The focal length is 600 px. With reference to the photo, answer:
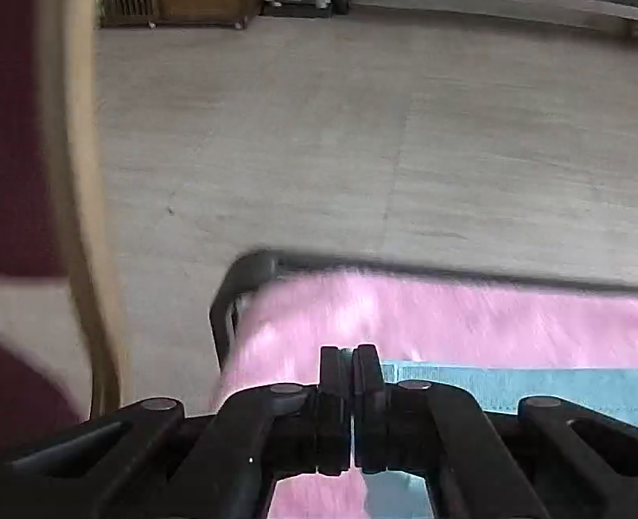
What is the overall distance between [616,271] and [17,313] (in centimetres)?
110.2

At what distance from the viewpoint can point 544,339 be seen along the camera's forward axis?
411 millimetres

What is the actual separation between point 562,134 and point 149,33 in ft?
5.035

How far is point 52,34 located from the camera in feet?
0.907

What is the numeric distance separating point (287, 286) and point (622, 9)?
6.358 feet

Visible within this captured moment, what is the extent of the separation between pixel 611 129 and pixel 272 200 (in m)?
0.951

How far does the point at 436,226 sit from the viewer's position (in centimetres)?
113.2

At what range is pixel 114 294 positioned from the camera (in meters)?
0.361

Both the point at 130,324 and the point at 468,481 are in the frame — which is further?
the point at 130,324

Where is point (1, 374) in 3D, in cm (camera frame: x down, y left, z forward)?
(7.6, 20.4, 33.7)

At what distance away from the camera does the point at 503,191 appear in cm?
122.2

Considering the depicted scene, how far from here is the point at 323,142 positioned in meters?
1.391

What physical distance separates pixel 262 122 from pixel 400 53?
2.081ft

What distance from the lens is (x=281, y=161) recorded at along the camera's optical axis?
132.4cm

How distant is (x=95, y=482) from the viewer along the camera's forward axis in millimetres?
72

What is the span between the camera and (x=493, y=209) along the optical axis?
3.828ft

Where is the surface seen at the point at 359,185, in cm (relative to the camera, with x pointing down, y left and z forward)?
(-15.5, -8.6, 124.6)

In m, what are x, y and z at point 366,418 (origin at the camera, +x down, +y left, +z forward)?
(0.030, -0.009, 0.108)

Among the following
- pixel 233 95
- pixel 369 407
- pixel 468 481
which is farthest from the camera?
pixel 233 95

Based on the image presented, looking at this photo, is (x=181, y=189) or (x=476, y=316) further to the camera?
(x=181, y=189)

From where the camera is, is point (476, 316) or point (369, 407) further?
point (476, 316)

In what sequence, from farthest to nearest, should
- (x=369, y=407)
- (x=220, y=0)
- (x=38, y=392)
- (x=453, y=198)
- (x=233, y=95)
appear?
(x=220, y=0) > (x=233, y=95) > (x=453, y=198) > (x=38, y=392) > (x=369, y=407)

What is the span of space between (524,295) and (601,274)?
2.197 ft
